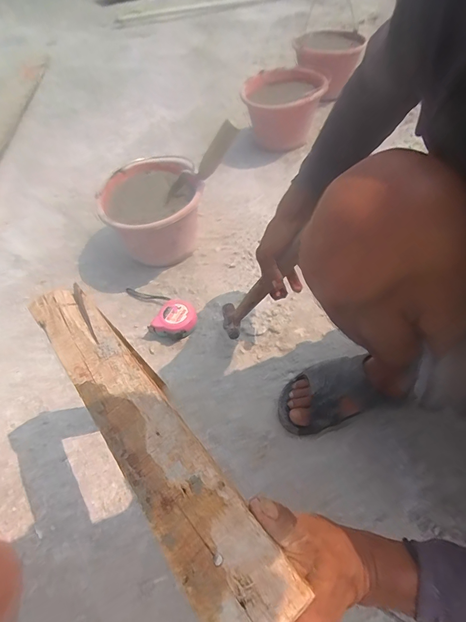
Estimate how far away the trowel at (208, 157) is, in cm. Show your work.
Opposite edges: (232, 123), (166, 203)
Actual size ≈ 20.4 cm
Size in the image = √((232 − 166)² + (203 − 123)²) = 104 px
Focal length ≈ 350 px
Distance = focal length × actual size ÷ size in the image = 350 × 20.4 ÷ 104 = 68.7 cm
